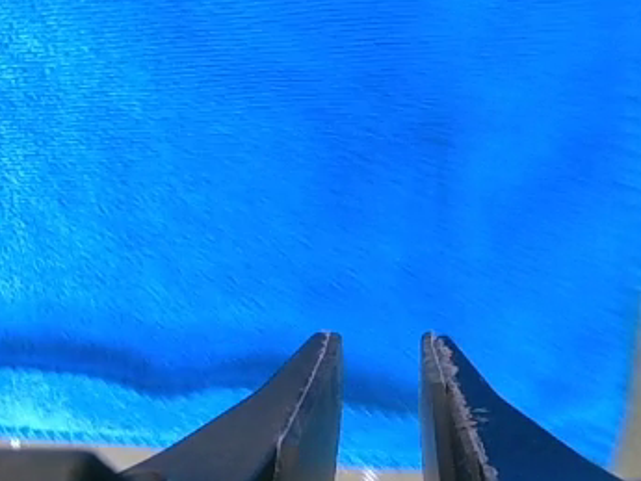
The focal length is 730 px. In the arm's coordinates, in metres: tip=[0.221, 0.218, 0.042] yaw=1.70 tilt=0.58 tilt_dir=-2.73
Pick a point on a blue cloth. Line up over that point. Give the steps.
Blue cloth: at (162, 101)
Where the gripper would land: (402, 306)
Gap right in the image ≈ -0.057 m
Gap up in the image ≈ 0.048 m
Image right, in the arm's axes = (cos(yaw), sin(yaw)) = (cos(1.70), sin(1.70)) = (-0.129, 0.992)
Image up, in the arm's axes = (-sin(yaw), cos(yaw)) = (-0.992, -0.129)
Move = gap right × image right + gap up × image up = -0.057 × (-0.129, 0.992) + 0.048 × (-0.992, -0.129) = (-0.040, -0.063) m
New position = tip + move = (0.221, 0.218) + (-0.040, -0.063) = (0.181, 0.155) m
Length of the move = √((-0.040)² + (-0.063)²) = 0.075 m
Lined up already (within 0.02 m)? 0.075 ≥ 0.02, so no
